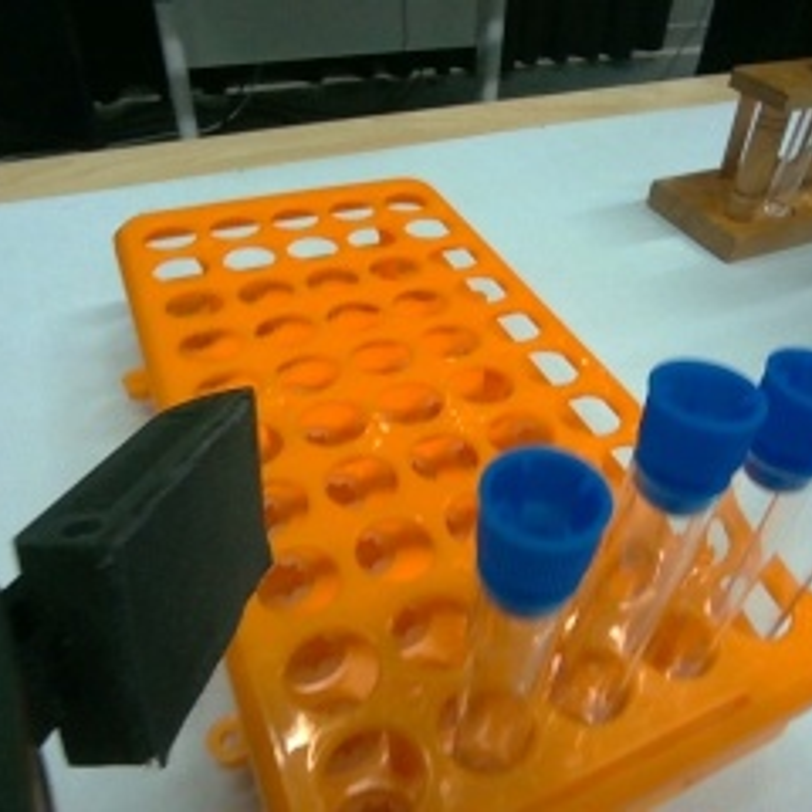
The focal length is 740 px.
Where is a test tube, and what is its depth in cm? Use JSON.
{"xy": [702, 414], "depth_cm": 10.2}
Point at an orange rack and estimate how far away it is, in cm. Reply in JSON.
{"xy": [329, 296], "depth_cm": 24.1}
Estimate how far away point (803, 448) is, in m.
0.110
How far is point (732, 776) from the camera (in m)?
0.183
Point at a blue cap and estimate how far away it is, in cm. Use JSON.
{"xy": [543, 495], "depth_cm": 9.2}
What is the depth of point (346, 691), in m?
0.143
